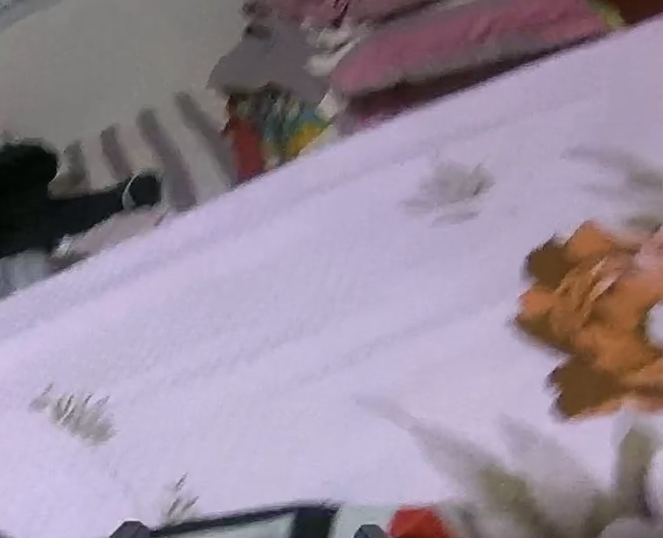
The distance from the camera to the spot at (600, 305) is 26 cm.
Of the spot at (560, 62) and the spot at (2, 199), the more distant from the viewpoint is the spot at (2, 199).
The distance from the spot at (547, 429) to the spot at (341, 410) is 8 cm.
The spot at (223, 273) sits 35 cm from the camera.
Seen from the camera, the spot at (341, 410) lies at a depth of 25 cm.
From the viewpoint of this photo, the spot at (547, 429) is 22 cm away.
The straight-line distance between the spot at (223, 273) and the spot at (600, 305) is 19 cm.
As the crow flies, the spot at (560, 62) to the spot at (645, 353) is 28 cm.
